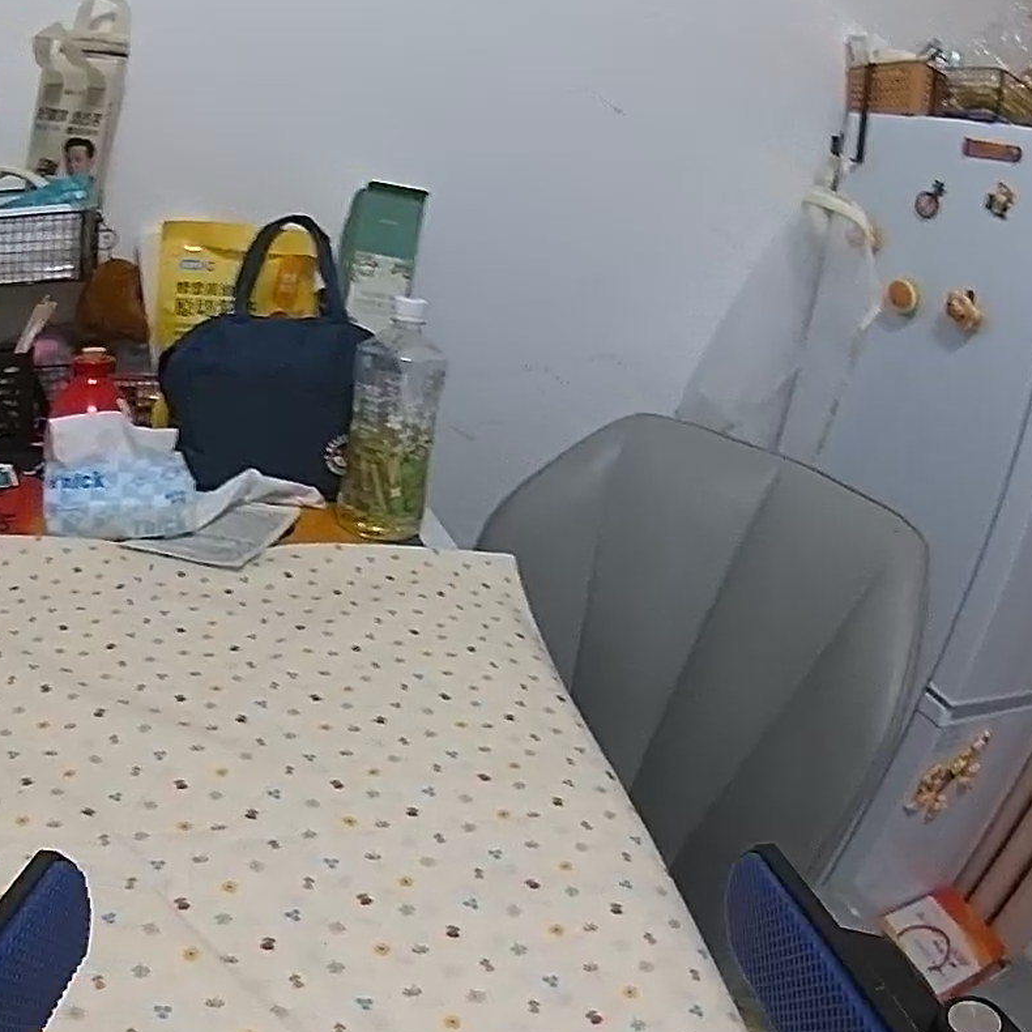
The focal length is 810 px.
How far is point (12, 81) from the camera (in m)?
0.801
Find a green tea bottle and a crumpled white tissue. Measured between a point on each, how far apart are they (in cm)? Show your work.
Green tea bottle: at (393, 423), depth ≈ 73.8 cm
Crumpled white tissue: at (246, 493), depth ≈ 78.7 cm
Gap in the image plane ≈ 15.9 cm
Depth gap = 78.7 - 73.8 = 4.9 cm
Total distance = √(gap in the image plane² + depth gap²) = √(15.9² + 4.9²) = 16.6 cm
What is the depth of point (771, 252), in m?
1.143
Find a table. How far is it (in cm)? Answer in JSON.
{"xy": [145, 841], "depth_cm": 39.3}
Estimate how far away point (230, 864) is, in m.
0.391
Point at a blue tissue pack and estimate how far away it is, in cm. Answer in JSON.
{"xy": [107, 487], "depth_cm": 67.7}
